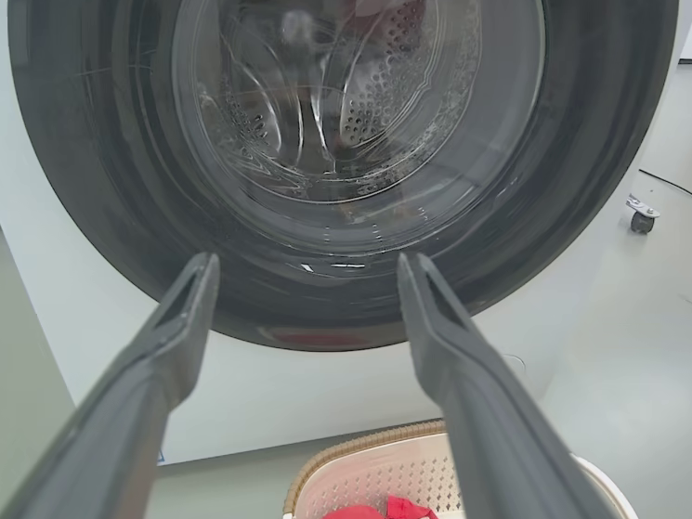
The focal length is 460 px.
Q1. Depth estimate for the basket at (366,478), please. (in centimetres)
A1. approximately 46 cm

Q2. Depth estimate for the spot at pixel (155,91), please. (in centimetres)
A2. approximately 29 cm

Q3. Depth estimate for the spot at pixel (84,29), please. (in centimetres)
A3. approximately 25 cm

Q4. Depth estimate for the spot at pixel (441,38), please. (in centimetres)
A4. approximately 37 cm

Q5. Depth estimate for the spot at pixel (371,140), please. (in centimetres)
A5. approximately 41 cm

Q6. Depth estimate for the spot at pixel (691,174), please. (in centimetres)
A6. approximately 149 cm

